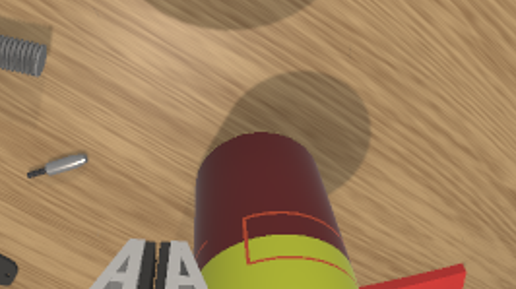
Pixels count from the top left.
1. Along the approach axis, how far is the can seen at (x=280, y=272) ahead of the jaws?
Close to 1.1 inches.
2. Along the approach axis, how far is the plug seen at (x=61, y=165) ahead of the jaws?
Close to 4.7 inches.
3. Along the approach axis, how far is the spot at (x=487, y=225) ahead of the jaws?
Close to 5.1 inches.
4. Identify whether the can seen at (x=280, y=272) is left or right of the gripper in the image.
It's right for the can seen at (x=280, y=272).
